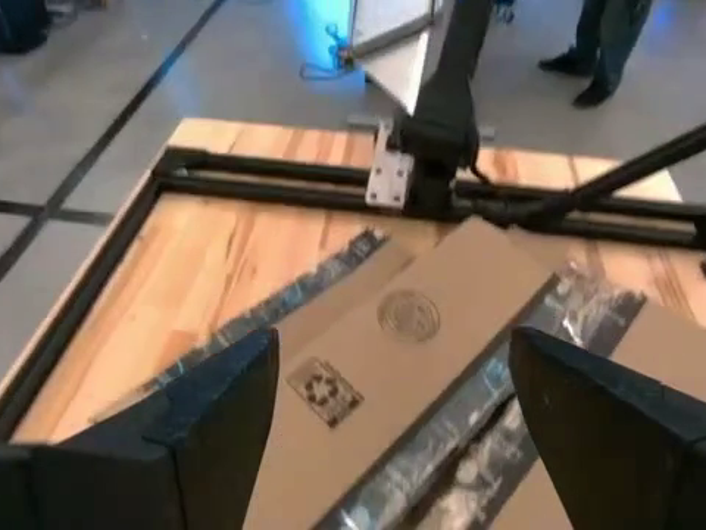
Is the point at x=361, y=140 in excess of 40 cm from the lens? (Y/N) Y
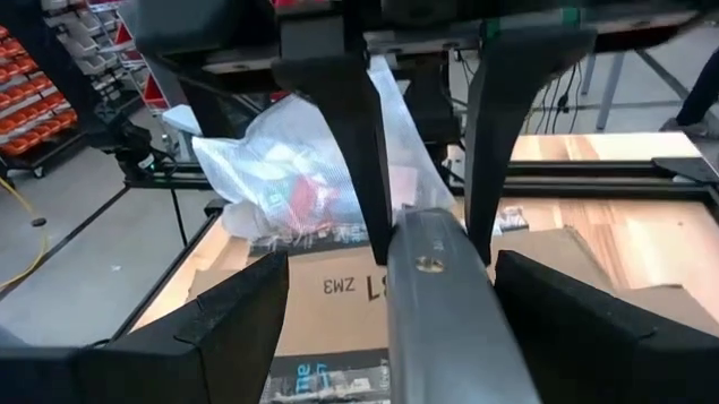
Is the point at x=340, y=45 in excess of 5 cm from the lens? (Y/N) Y
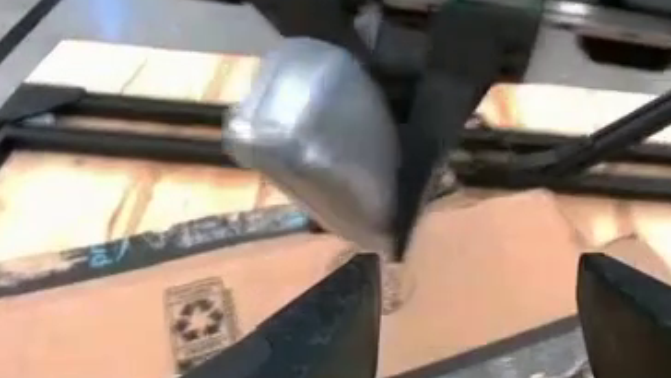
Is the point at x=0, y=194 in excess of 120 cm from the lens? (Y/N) N
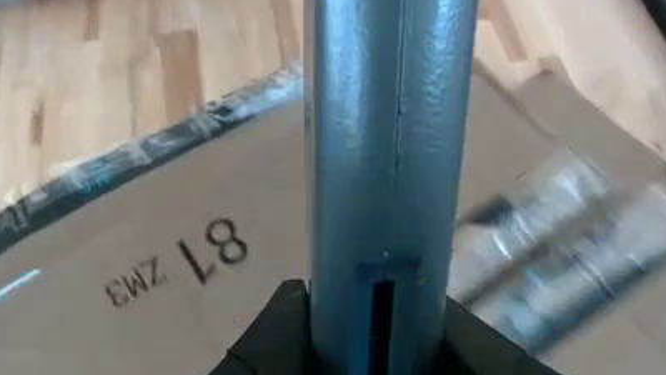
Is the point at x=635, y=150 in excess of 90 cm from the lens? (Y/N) N
